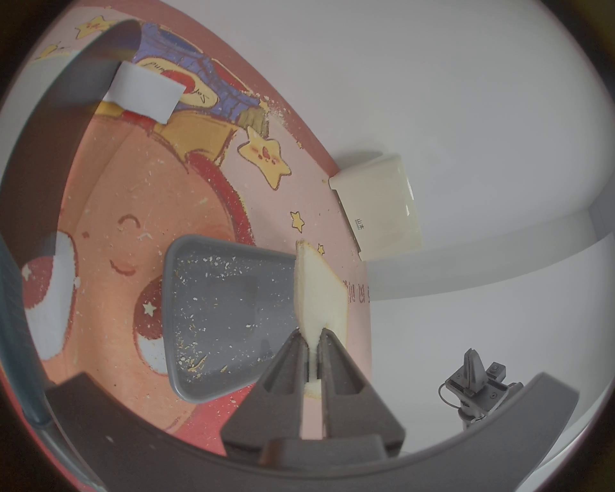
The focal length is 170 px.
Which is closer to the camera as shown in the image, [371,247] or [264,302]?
[264,302]

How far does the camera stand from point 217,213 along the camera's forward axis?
12.6 centimetres

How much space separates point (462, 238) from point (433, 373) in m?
0.777

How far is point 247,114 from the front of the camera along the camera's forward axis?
174 mm

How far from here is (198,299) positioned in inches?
3.82

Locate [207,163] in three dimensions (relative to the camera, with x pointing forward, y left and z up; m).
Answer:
(0.123, 0.088, 0.072)

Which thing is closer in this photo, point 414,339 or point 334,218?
point 334,218

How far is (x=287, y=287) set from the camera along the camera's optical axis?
0.573ft

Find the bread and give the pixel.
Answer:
(317, 297)

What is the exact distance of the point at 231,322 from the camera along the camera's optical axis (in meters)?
0.114

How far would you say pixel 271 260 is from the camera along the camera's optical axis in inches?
6.25

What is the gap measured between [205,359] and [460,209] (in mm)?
933

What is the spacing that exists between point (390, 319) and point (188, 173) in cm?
107.0

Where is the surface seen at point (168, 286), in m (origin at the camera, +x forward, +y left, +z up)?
(0.078, 0.082, -0.023)

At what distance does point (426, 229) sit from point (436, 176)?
414 millimetres

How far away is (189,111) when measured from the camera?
107 millimetres

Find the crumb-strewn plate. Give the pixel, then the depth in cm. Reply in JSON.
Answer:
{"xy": [217, 314], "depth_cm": 10.6}

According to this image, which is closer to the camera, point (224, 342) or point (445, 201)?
point (224, 342)

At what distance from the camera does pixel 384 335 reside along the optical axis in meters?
0.844
